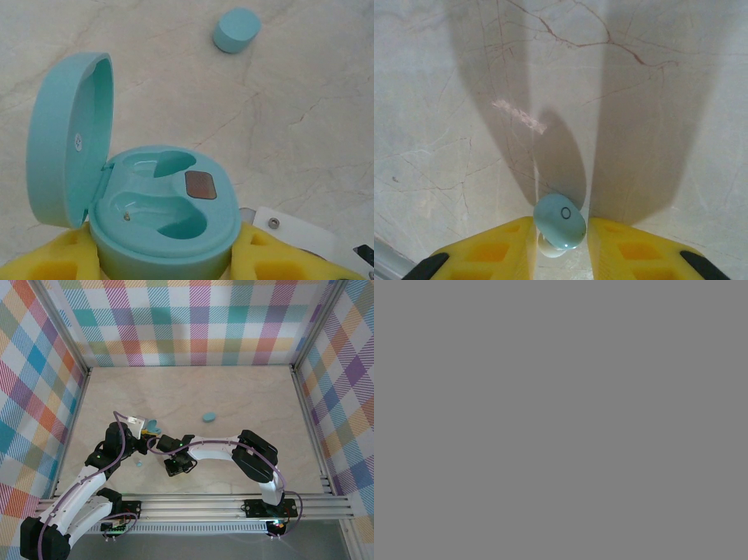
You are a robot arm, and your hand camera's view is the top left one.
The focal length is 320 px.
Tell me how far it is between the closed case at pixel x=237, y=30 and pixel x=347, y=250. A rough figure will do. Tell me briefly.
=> 0.25 metres or so.
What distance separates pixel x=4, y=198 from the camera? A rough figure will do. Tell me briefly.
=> 0.22 metres from the camera.
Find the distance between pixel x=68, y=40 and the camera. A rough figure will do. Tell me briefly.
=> I'd estimate 0.30 metres.
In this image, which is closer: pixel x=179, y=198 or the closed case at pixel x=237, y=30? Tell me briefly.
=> Pixel x=179, y=198 is nearer the lens.
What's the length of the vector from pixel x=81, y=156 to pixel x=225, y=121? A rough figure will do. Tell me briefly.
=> It comes to 0.23 metres.
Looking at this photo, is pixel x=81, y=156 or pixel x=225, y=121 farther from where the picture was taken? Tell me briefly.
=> pixel x=225, y=121
